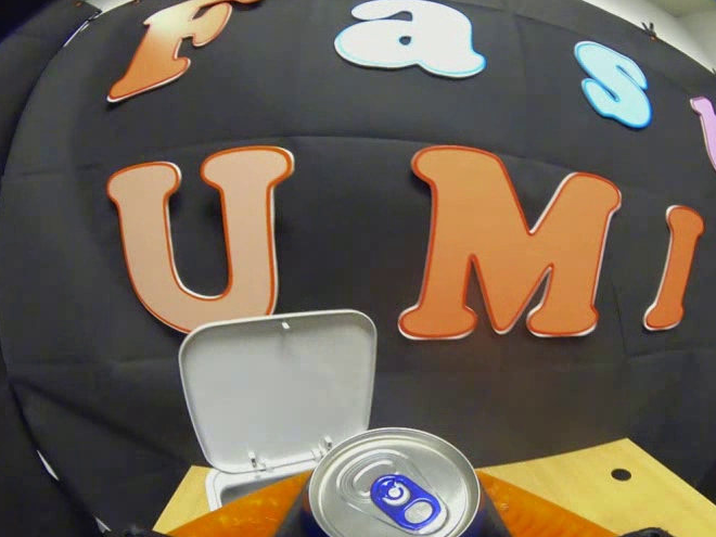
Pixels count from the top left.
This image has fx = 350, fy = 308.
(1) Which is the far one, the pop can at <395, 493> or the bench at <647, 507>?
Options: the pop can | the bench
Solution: the bench
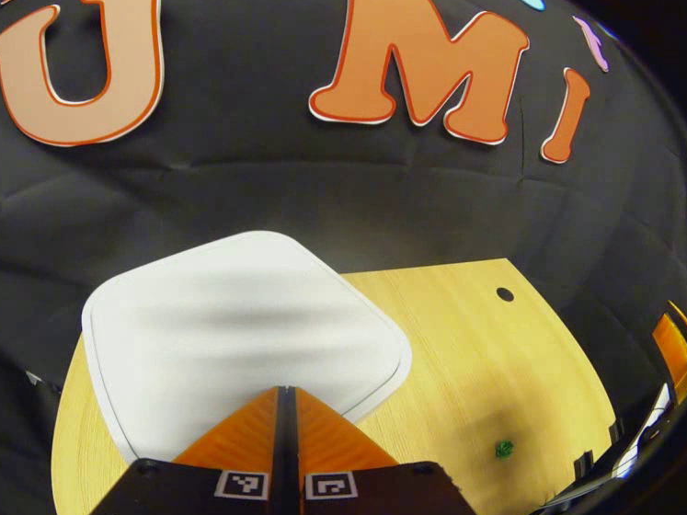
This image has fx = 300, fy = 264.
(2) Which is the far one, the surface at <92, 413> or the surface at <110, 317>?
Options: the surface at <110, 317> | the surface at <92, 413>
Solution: the surface at <92, 413>
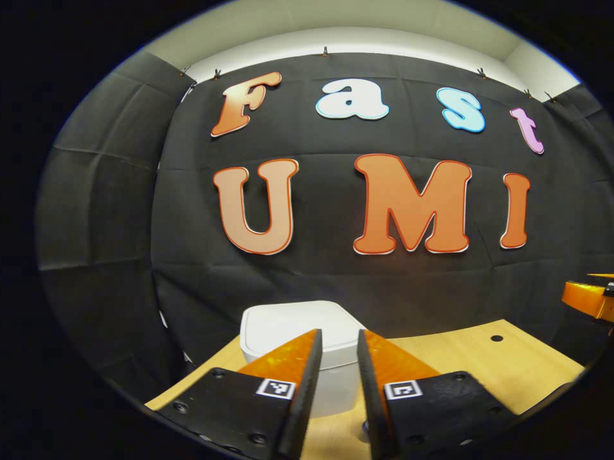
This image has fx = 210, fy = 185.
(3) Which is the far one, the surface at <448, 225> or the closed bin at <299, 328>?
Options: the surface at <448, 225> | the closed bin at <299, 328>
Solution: the surface at <448, 225>
